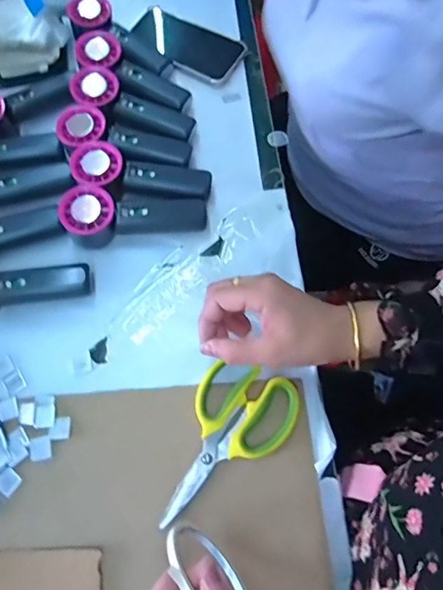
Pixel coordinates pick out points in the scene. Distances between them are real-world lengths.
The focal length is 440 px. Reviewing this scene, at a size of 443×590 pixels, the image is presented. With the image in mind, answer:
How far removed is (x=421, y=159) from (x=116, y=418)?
43.5cm

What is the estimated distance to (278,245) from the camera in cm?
49.9

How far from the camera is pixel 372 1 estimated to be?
35.1 cm

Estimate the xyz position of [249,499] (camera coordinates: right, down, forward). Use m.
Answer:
(0.025, 0.186, 0.426)

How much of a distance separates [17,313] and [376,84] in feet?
1.375

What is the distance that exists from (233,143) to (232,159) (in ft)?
0.078

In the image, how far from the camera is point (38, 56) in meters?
0.544

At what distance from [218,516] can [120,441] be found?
0.375 feet

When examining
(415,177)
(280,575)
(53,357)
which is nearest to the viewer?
(280,575)

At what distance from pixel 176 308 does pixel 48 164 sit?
243mm

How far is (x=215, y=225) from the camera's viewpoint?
1.667 ft

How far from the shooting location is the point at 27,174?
51.5 cm

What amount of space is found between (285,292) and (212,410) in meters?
0.145

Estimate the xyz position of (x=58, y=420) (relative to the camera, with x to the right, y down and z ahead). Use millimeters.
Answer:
(-162, 124, 441)

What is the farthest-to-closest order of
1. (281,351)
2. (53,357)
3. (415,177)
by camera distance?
(415,177) → (53,357) → (281,351)

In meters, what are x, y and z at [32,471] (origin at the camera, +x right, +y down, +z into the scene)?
(-0.184, 0.170, 0.434)

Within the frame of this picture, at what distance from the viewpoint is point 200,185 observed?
50.1 cm

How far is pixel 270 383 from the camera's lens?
1.471 ft

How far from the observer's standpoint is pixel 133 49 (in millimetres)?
553

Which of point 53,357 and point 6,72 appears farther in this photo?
point 6,72

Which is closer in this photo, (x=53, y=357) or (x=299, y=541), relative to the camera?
(x=299, y=541)

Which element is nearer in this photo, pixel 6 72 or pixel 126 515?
pixel 126 515

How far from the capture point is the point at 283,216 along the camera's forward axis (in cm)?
51.0
